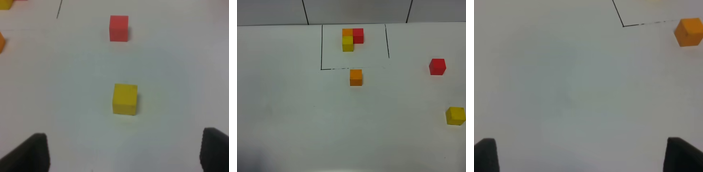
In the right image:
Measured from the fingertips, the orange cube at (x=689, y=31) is 43.6 centimeters away.
